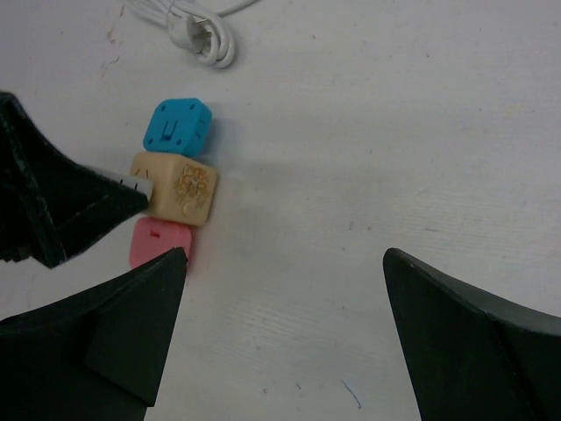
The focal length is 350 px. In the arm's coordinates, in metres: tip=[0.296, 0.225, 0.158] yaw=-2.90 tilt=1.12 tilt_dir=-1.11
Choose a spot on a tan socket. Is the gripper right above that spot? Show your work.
Tan socket: pixel (184, 181)
Spot straight below the gripper: (358, 270)
Error right in the image ~ -0.134 m
Error up in the image ~ 0.074 m
Image right, in the arm's axes = (cos(yaw), sin(yaw)) = (cos(-2.90), sin(-2.90)) = (-0.971, -0.239)
Image up, in the arm's axes = (-sin(yaw), cos(yaw)) = (0.239, -0.971)
Move = error right * image right + error up * image up = -0.134 * (-0.971, -0.239) + 0.074 * (0.239, -0.971) = (0.148, -0.040) m
New position = tip + move = (0.296, 0.225) + (0.148, -0.040) = (0.444, 0.185) m
Length of the move = sqrt(0.148**2 + (-0.040)**2) = 0.153 m
Lined up (within 0.02 m)? 0.153 >= 0.02, so no
